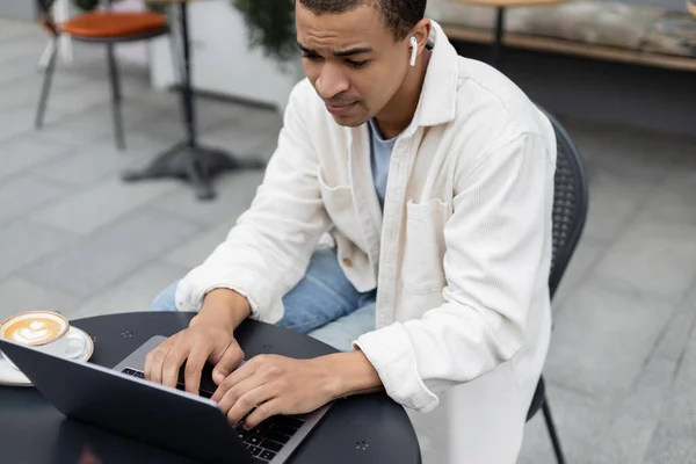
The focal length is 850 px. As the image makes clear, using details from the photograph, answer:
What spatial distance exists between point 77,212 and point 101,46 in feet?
7.45

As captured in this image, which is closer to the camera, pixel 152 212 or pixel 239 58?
pixel 152 212

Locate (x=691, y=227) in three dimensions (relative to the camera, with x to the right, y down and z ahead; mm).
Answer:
(1249, -15, 3100)

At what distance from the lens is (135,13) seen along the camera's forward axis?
382cm

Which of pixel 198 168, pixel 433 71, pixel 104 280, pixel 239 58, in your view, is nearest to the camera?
pixel 433 71

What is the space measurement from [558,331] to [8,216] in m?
2.05

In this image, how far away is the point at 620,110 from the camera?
13.3 ft

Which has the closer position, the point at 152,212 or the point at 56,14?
the point at 152,212

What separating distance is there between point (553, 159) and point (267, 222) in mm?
491

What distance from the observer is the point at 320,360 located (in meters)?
1.10

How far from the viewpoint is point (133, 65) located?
495 cm

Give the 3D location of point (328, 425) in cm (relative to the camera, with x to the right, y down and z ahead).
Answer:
(-2, 24, 105)

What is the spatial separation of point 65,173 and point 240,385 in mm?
2764

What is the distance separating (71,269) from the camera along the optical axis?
2.85 meters

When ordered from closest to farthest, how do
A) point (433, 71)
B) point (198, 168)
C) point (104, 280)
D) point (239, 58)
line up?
point (433, 71)
point (104, 280)
point (198, 168)
point (239, 58)

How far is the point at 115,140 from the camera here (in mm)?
3908

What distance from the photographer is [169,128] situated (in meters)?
4.09

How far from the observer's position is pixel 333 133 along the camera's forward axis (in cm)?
142

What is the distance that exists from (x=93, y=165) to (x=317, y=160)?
2.41 m

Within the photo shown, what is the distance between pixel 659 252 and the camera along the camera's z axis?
115 inches

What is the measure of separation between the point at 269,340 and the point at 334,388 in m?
0.19

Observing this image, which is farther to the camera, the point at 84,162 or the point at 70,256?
the point at 84,162

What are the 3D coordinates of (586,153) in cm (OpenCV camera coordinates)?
(105, -35, 377)
